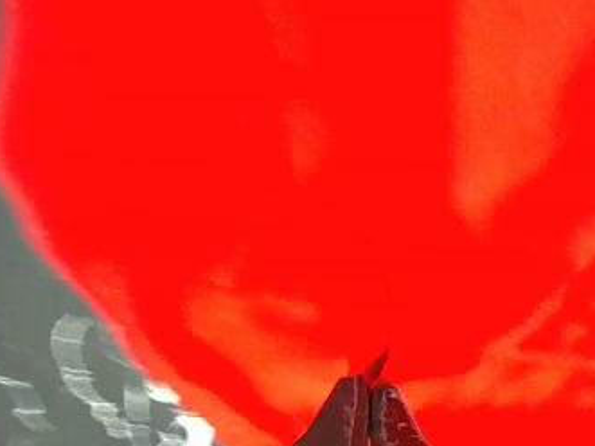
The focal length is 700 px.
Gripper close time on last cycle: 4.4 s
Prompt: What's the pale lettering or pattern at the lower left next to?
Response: It's on a grey surface next to the edge of the big bright fabric-like thing.

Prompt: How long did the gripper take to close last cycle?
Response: It took 4.4 s to close.

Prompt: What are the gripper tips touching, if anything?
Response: Looks like a pinch of red fabric

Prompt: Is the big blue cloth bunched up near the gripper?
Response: The cloth is red, not blue

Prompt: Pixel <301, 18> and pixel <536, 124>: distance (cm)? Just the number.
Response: 5.5

